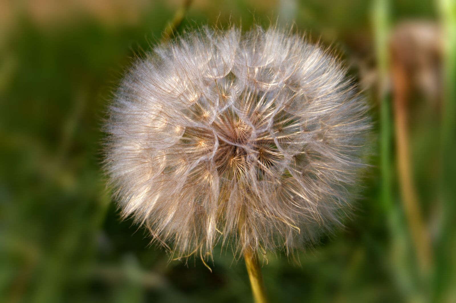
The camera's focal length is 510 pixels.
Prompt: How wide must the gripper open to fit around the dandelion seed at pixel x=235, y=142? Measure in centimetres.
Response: 5.5 centimeters

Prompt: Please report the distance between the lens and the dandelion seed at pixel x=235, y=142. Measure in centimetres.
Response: 10.5 centimeters

